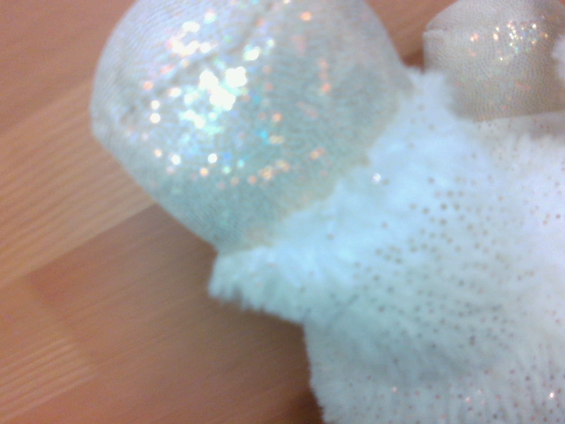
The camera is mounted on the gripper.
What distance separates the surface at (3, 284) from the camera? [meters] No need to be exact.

0.19

